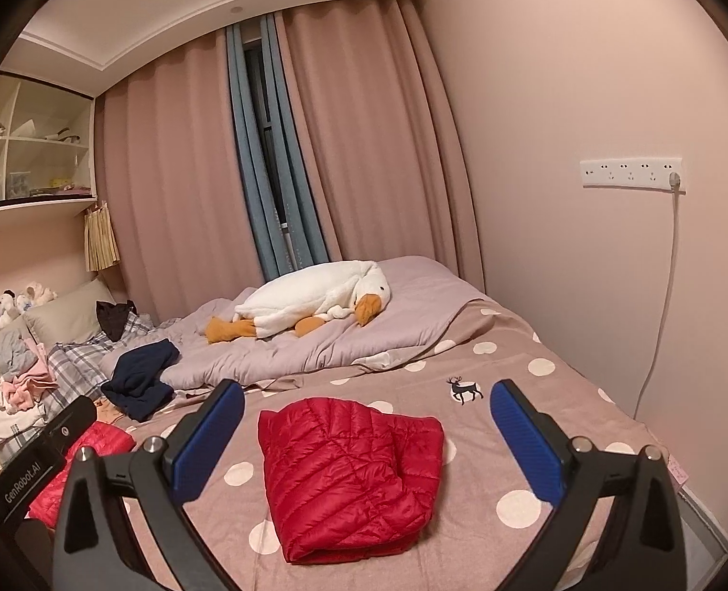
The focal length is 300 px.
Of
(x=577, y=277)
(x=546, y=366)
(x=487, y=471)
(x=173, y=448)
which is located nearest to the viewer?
(x=173, y=448)

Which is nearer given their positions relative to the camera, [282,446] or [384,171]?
[282,446]

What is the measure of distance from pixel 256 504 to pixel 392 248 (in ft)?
4.500

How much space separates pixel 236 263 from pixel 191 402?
37.67 inches

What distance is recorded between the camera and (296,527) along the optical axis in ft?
0.908

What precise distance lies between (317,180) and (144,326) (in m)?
1.230

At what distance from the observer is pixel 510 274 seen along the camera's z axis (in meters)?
1.372

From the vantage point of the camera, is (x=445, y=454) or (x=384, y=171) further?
(x=384, y=171)

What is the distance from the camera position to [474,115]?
1222mm

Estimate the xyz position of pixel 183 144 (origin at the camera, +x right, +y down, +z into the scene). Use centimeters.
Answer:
(-105.3, -88.2, 130.8)

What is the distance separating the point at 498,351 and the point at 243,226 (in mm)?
1373

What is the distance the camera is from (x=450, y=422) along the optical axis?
1.679 ft

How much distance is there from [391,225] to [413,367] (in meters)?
0.983

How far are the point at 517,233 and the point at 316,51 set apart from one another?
1476 millimetres

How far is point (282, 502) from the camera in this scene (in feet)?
1.057

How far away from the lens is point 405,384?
0.664m

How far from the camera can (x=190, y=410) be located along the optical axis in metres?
0.714

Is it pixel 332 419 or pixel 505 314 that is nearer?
pixel 332 419

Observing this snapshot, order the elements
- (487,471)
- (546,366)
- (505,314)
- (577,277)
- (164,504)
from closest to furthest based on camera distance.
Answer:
1. (164,504)
2. (487,471)
3. (546,366)
4. (505,314)
5. (577,277)

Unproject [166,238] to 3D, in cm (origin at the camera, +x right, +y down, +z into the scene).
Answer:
(-117.9, -34.1, 144.5)

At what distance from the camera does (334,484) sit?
0.319m

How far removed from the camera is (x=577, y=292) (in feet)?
2.911

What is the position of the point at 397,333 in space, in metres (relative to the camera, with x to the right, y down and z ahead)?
(0.096, 0.107, 0.830)
